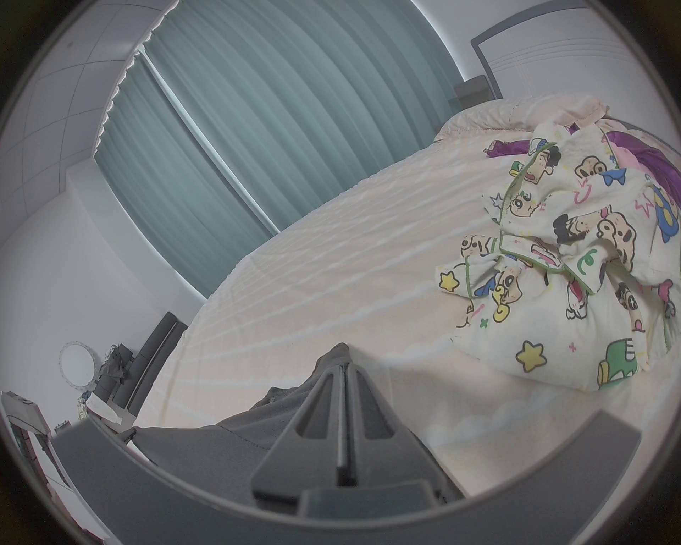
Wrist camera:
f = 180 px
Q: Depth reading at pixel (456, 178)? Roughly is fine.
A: 36 cm
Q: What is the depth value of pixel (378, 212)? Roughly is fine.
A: 47 cm
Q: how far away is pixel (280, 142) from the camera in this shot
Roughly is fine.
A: 108 cm
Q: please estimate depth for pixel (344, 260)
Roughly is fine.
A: 37 cm
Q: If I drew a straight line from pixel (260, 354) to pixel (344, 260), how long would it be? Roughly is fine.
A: 24 cm
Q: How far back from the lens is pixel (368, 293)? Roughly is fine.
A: 26 cm
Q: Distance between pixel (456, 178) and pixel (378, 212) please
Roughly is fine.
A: 21 cm
